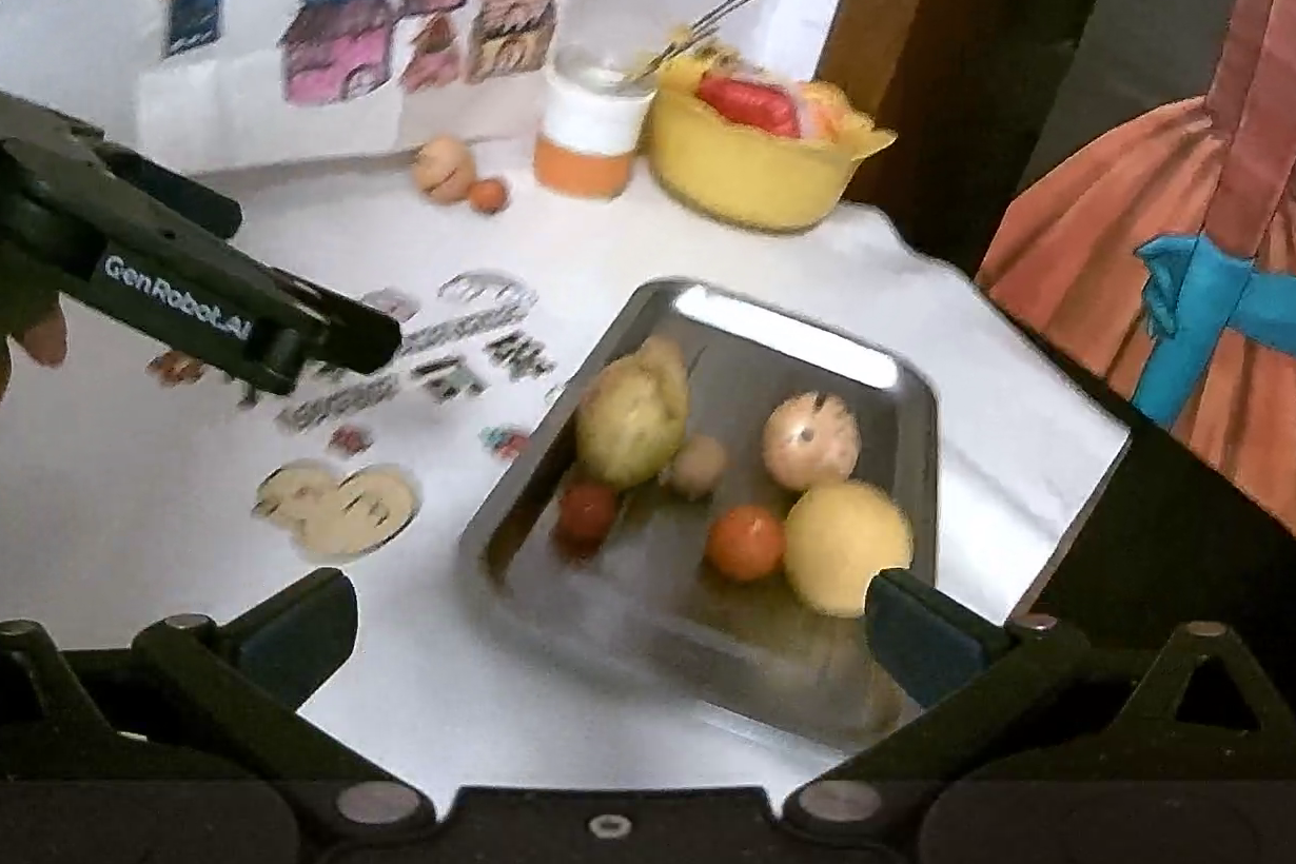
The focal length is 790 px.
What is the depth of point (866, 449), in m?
0.45
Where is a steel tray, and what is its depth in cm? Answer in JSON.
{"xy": [769, 334], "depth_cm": 51.7}
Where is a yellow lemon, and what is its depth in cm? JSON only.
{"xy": [846, 545], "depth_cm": 32.2}
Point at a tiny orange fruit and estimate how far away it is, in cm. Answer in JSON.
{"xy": [490, 196], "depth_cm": 55.7}
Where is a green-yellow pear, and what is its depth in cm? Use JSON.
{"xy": [631, 423], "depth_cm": 35.9}
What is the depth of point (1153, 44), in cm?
63.7
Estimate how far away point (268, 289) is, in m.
0.17
